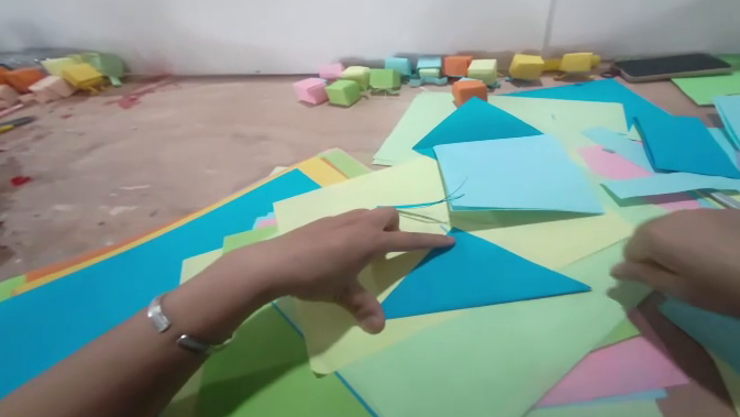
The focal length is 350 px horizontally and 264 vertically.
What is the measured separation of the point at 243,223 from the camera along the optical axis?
0.403 m

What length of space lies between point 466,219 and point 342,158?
0.189m

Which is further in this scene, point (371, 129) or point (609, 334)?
point (371, 129)

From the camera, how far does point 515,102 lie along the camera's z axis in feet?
1.474

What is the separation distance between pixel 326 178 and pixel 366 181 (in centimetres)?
5.1

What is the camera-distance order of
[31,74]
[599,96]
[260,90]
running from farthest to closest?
[31,74], [260,90], [599,96]

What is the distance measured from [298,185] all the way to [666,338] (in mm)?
370

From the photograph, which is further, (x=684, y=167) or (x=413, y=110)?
(x=413, y=110)

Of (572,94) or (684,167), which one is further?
(572,94)

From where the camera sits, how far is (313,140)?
1.604 ft

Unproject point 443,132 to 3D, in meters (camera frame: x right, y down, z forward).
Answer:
(0.092, -0.125, 0.419)

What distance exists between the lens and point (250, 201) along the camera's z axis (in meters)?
0.427

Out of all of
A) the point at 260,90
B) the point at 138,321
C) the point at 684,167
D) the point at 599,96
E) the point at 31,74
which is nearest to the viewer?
the point at 138,321

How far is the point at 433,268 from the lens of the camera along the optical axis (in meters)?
0.320

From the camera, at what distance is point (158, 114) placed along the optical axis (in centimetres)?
62.4

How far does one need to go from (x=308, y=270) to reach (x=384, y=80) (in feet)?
1.353

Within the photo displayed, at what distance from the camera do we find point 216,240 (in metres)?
0.391

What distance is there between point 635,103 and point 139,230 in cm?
64.8

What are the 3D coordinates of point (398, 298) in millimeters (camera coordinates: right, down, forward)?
(25, 90, 310)

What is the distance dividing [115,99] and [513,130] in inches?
29.30

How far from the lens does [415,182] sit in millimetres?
388

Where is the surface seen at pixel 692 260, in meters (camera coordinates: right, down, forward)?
(0.179, 0.040, 0.187)

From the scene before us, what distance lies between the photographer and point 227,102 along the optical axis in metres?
0.610
